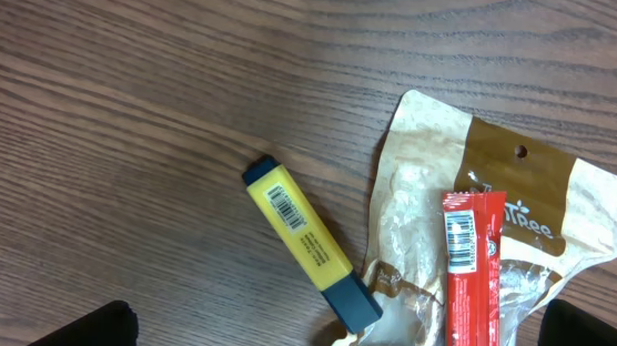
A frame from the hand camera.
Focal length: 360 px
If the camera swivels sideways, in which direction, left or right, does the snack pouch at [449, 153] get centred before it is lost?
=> Right.
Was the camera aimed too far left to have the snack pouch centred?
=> Yes.
